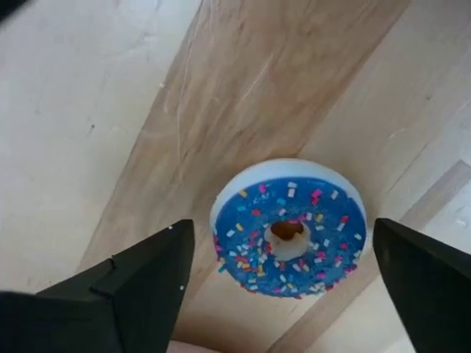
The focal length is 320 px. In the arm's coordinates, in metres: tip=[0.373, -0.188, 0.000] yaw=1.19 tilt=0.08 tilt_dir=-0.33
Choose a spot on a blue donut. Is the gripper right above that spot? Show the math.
Blue donut: pixel (306, 200)
Going straight down, the gripper lands at: (286, 235)
Offset right in the picture ~ 0.004 m
Offset up in the picture ~ 0.020 m
Picture right, in the arm's axes = (cos(yaw), sin(yaw)) = (cos(1.19), sin(1.19)) = (0.372, 0.928)
Picture up, in the arm's axes = (-sin(yaw), cos(yaw)) = (-0.928, 0.372)
Move = offset right * picture right + offset up * picture up = 0.004 * (0.372, 0.928) + 0.020 * (-0.928, 0.372) = (-0.017, 0.011) m
Target = tip + move = (0.373, -0.188) + (-0.017, 0.011) = (0.356, -0.177) m
Length of the move = sqrt((-0.017)**2 + 0.011**2) = 0.02025 m
Lined up (within 0.02 m)? 0.02025 >= 0.02, so no
